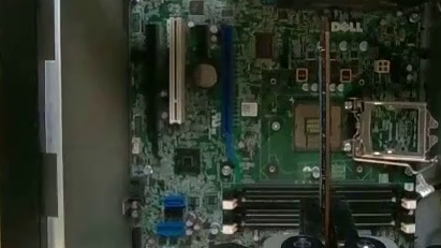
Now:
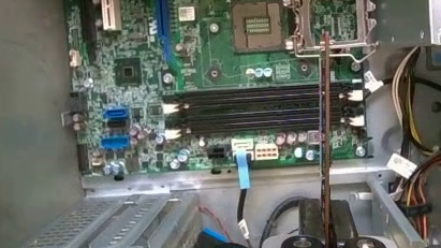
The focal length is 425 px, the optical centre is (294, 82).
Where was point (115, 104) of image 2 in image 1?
[172, 191]
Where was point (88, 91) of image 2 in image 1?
[147, 177]
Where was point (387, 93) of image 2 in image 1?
[437, 199]
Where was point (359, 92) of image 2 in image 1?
[413, 202]
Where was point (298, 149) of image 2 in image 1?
out of view
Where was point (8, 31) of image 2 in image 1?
[87, 137]
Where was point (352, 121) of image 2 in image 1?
[403, 227]
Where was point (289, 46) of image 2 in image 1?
[346, 148]
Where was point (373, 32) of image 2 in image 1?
[434, 149]
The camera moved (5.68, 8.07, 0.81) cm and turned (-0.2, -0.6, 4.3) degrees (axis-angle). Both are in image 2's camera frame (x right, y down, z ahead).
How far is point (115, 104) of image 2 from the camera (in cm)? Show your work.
Match in image 1: (172, 191)
Lens distortion: small
Without the rotation = (172, 191) rotated by (0.2, 0.6, -4.3) degrees = (185, 198)
Disparity in y = 198 - 104 = 94 px
Pixels from centre = 198 - 82 = 116 px
Depth = (focal length * move down - pixels from centre * move ahead) / disparity = (425 * 8.07 - 116 * 0.81) / 94 = (3429.75 - 93.96) / 94 = 3335.79 / 94 = 35.5 cm
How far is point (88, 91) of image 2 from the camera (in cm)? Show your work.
Match in image 1: (147, 177)
Lens distortion: small
Without the rotation = (147, 177) rotated by (0.2, 0.6, -4.3) degrees = (160, 186)
Disparity in y = 186 - 91 = 95 px
Pixels from centre = 186 - 82 = 104 px
Depth = (focal length * move down - pixels from centre * move ahead) / disparity = (425 * 8.07 - 104 * 0.81) / 95 = (3429.75 - 84.24) / 95 = 3345.51 / 95 = 35.2 cm
